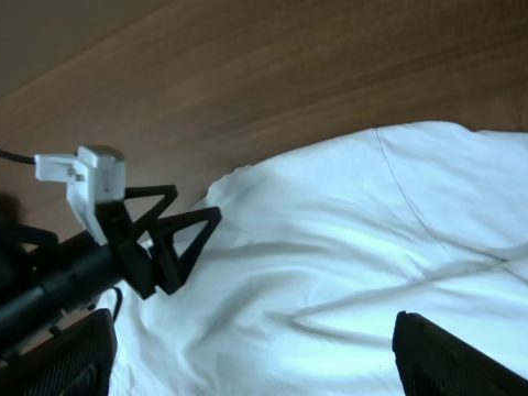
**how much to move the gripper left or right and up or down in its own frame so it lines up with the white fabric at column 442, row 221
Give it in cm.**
You'd move 15.6 centimeters to the right and 7.7 centimeters down.

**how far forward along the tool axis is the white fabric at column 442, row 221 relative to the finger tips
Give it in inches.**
That'd be 8.0 inches.

